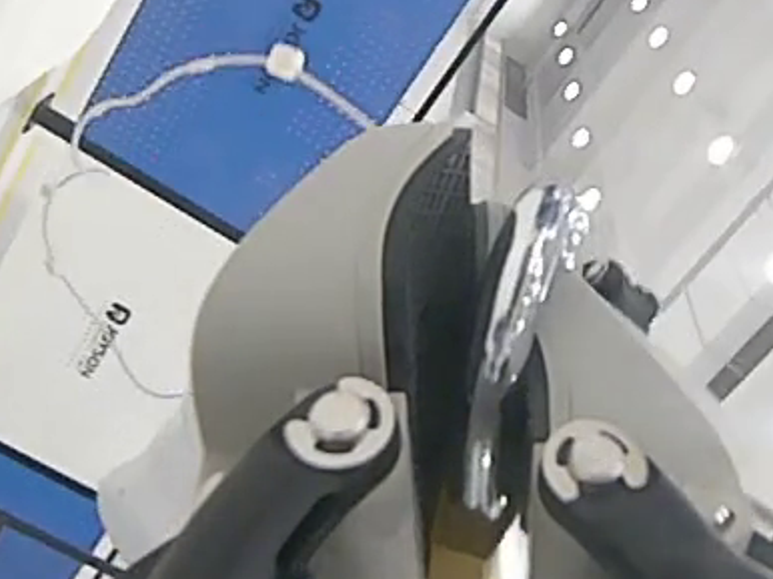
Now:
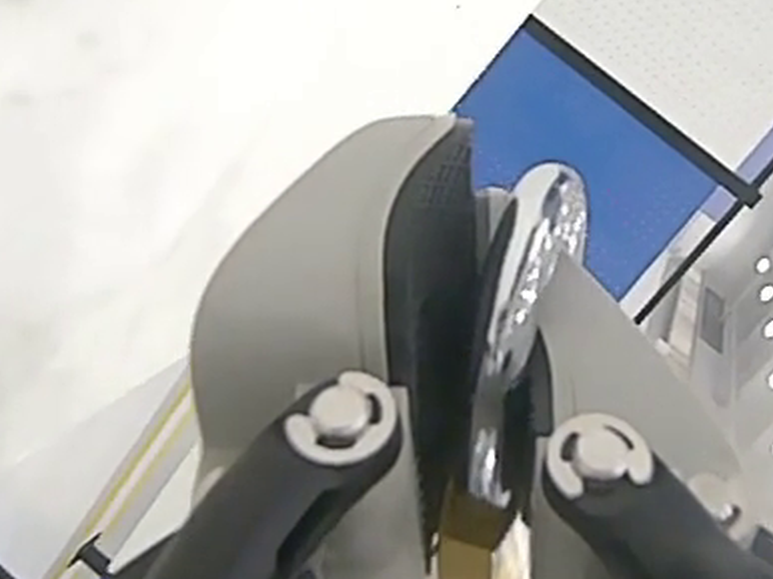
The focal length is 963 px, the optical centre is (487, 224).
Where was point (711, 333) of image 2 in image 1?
[515, 100]
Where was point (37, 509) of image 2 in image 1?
out of view
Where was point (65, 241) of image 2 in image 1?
out of view
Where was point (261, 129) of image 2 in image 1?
out of view
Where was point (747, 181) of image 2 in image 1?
out of view
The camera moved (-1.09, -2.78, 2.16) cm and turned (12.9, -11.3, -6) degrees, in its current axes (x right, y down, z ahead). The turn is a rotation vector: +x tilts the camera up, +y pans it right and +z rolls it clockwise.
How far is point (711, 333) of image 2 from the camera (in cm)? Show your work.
In image 1: (515, 100)
Lens distortion: small
With the camera's turn undone = (515, 100) rotated by (-12.9, 11.3, 6) degrees = (710, 332)
Parallax in x = 710 - 711 = -1 px, too small to triangulate
Depth ≈ 1370.5 cm
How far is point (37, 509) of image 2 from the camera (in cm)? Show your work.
In image 1: out of view, so can't triangulate
Depth ≈ 357.1 cm
